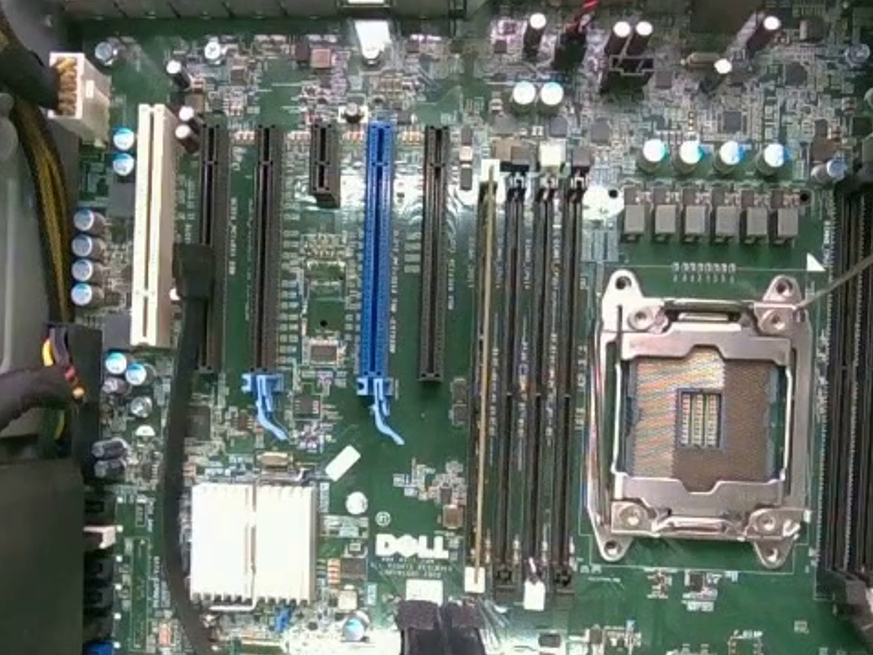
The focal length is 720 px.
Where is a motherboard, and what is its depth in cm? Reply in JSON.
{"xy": [533, 377], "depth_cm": 25.7}
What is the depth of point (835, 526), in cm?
25.1
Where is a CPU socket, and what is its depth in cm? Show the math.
Position in the image: (700, 421)
Endpoints: (696, 536), (704, 298)
Size in the image = √((704 − 696)² + (536 − 298)²) = 238 px
True size ≈ 8.4 cm
Distance = focal length × true size / size in the image = 720 × 8.4 / 238 = 25.4 cm
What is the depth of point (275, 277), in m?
0.27
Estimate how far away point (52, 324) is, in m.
0.25
